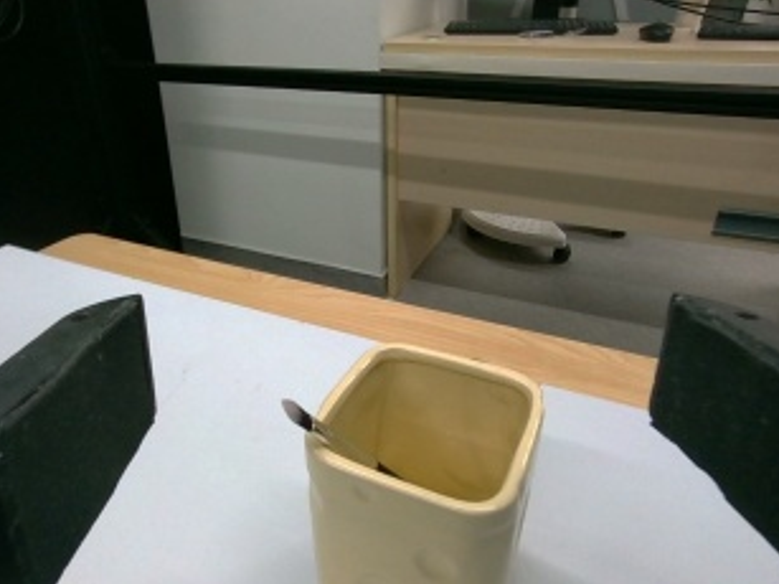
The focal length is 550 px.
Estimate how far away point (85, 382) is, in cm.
7.2
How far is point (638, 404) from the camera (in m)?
0.392
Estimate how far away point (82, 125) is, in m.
1.531
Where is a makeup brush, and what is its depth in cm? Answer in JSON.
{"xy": [338, 443], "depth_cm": 20.6}
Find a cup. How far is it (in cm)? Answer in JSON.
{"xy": [435, 410], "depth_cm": 26.3}
